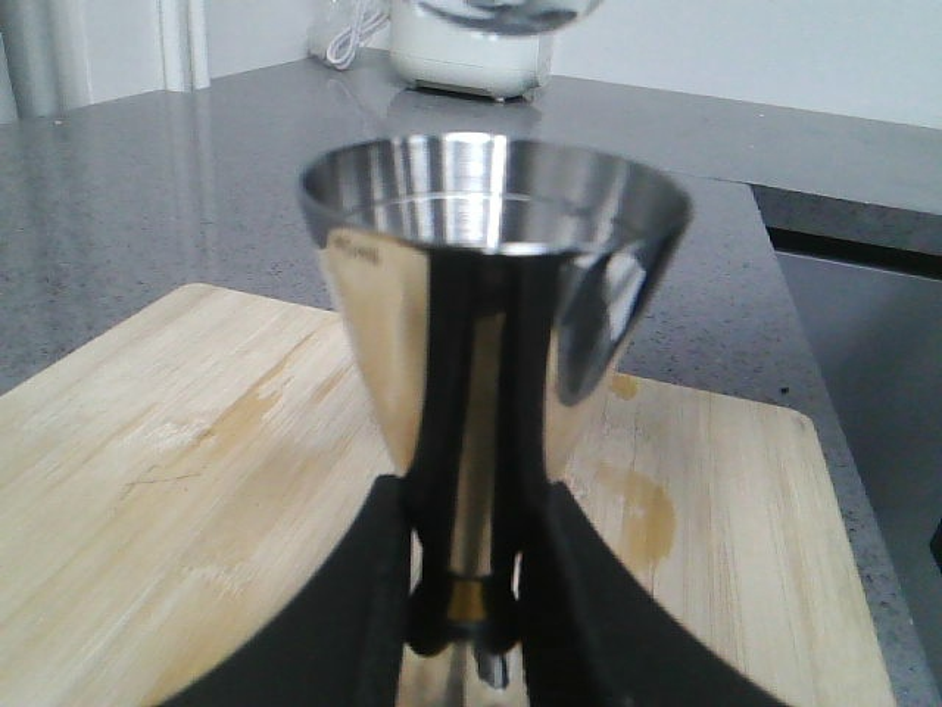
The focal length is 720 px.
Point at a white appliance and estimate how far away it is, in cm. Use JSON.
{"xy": [436, 55], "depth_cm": 91.2}
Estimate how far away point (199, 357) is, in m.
0.281
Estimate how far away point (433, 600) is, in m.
0.079
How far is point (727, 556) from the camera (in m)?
0.214
